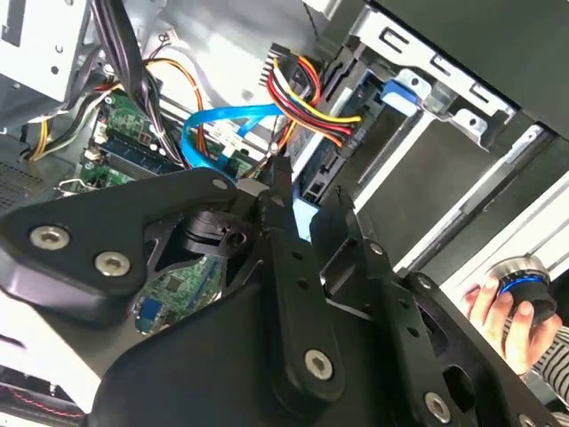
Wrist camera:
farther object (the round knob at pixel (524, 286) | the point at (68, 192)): round knob at pixel (524, 286)
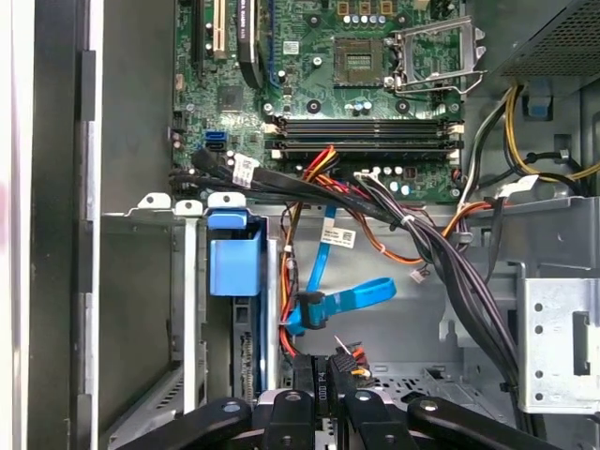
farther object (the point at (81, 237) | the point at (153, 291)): point at (153, 291)
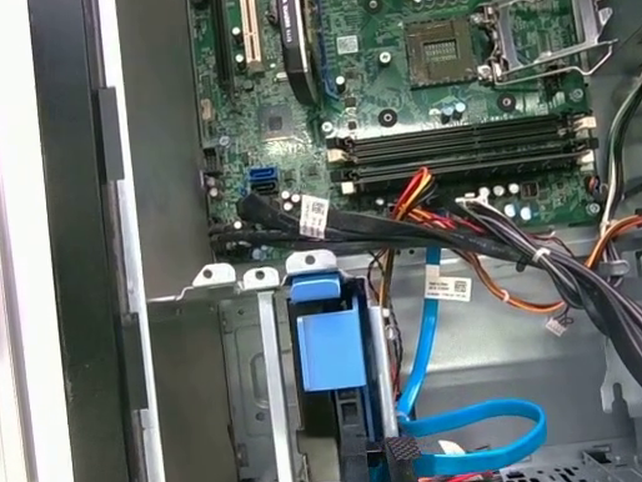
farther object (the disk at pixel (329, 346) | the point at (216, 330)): point at (216, 330)
